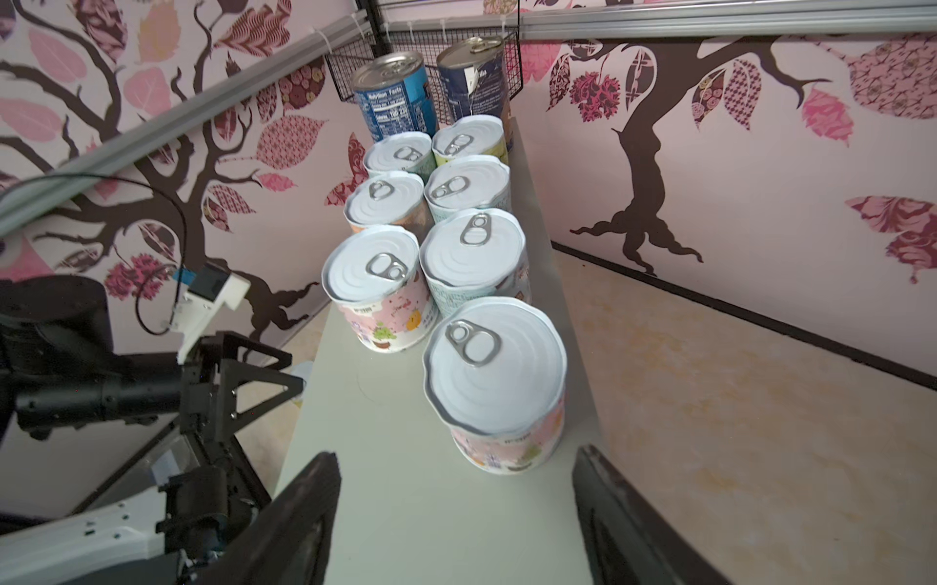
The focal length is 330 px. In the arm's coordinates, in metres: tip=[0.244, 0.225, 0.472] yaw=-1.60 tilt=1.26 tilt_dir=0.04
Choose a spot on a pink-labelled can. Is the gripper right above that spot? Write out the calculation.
Pink-labelled can: pixel (499, 385)
Where the gripper would land: (496, 537)
Gap right in the picture ~ 0.013 m
Gap up in the picture ~ 0.046 m
Picture right, in the arm's axes = (cos(yaw), sin(yaw)) = (cos(-1.60), sin(-1.60)) = (-0.029, -1.000)
Picture up, in the arm's axes = (-sin(yaw), cos(yaw)) = (1.000, -0.029)
Move = gap right * picture right + gap up * picture up = 0.013 * (-0.029, -1.000) + 0.046 * (1.000, -0.029) = (0.046, -0.014) m
Goal = tip + move = (0.244, 0.225) + (0.046, -0.014) = (0.290, 0.211) m
Distance to move = sqrt(0.046**2 + (-0.014)**2) = 0.048 m
Lined up (within 0.02 m)? 0.048 >= 0.02, so no
